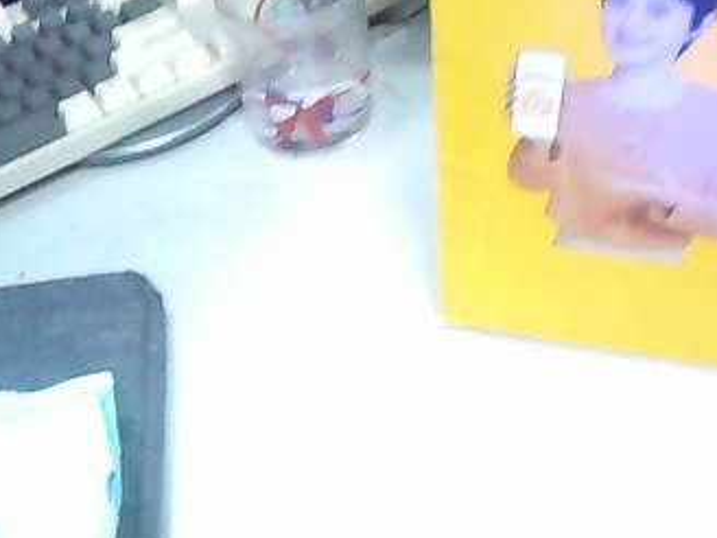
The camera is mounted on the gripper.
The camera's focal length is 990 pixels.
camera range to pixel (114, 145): 22.7 inches
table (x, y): (403, 506)
